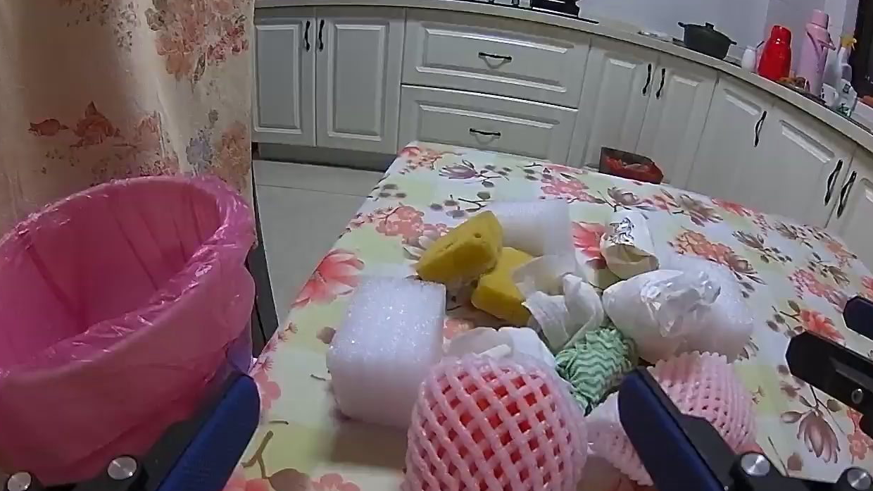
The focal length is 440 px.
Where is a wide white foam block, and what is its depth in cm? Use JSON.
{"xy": [384, 348], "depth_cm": 21.0}
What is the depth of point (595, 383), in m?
0.234
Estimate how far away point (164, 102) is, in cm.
40.0
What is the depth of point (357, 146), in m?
1.856
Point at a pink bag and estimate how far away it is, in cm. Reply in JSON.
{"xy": [142, 335], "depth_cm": 17.4}
